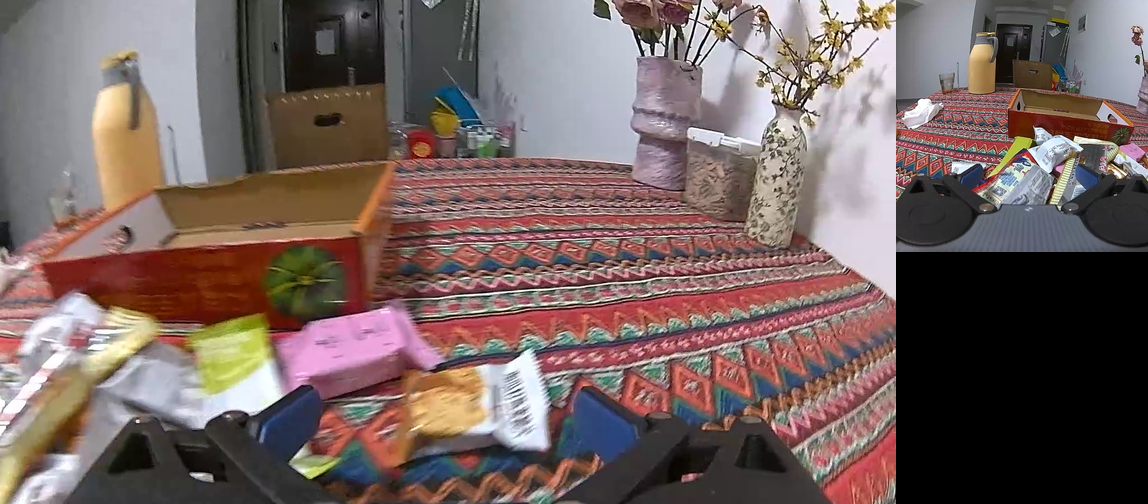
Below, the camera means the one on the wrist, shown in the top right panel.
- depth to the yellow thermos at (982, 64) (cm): 61.4
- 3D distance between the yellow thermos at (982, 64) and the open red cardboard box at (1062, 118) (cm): 49.4
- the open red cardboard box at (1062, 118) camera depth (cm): 30.2
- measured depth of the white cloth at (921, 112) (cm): 37.0
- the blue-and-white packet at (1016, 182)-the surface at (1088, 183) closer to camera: surface at (1088, 183)
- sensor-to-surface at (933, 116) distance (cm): 40.0
